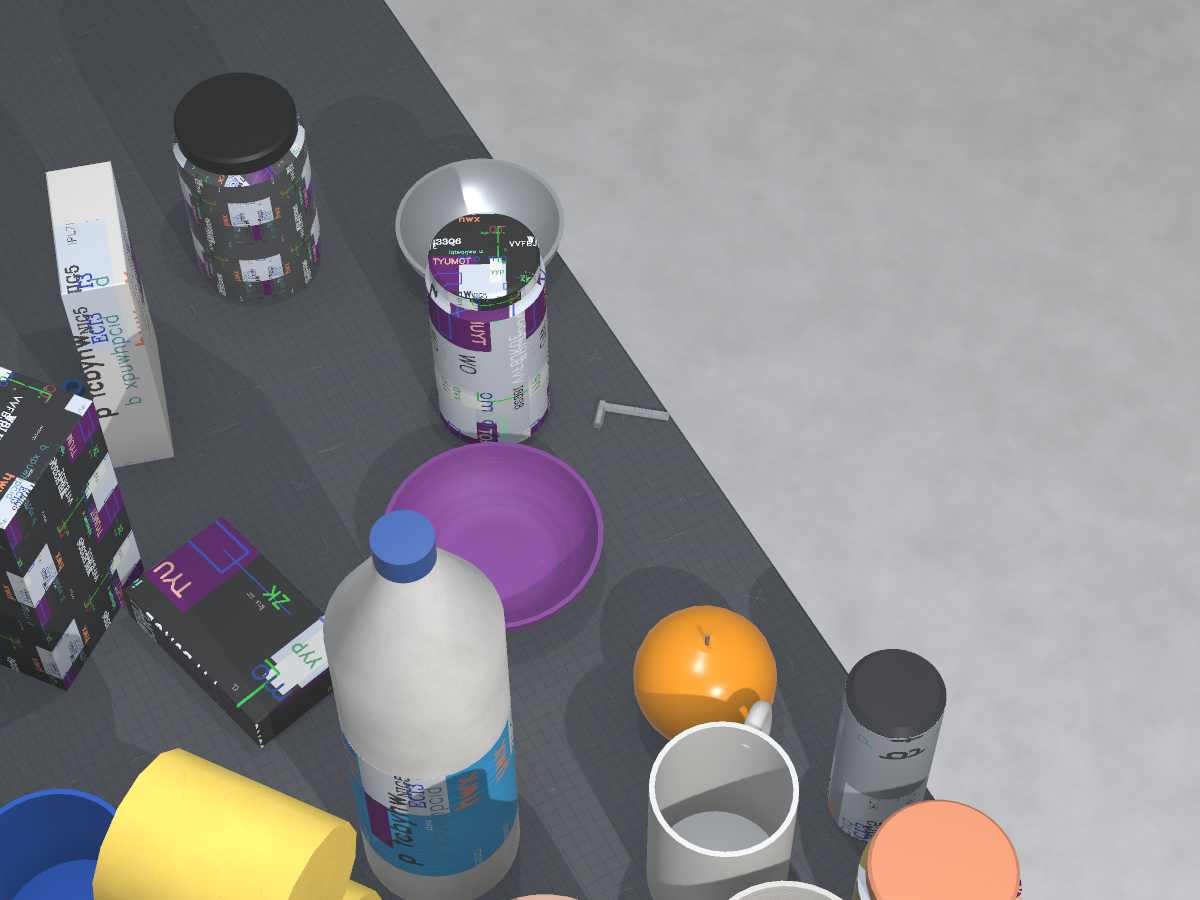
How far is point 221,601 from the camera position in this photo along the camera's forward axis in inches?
55.15

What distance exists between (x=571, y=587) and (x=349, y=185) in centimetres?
36.4

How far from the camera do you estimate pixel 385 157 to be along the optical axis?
64.45 inches

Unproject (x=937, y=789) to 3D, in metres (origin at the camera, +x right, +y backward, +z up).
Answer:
(0.308, -2.184, -0.310)

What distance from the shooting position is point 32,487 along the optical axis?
4.171 feet

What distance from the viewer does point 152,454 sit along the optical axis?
1488mm

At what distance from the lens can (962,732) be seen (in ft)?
7.273

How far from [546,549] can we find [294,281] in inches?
10.22

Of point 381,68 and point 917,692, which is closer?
point 917,692

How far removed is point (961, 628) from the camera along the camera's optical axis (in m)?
2.280

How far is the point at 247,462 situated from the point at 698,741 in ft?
1.240

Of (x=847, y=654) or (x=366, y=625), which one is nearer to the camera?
(x=366, y=625)

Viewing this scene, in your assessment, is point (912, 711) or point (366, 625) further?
point (912, 711)

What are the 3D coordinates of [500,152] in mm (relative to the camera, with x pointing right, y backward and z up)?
(-109, -2626, 327)

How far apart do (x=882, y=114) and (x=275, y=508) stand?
1.352 meters

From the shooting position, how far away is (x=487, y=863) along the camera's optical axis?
1.301 metres

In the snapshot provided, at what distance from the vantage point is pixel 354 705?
3.788 ft

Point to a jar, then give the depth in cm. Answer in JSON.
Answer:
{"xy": [247, 186], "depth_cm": 146.6}
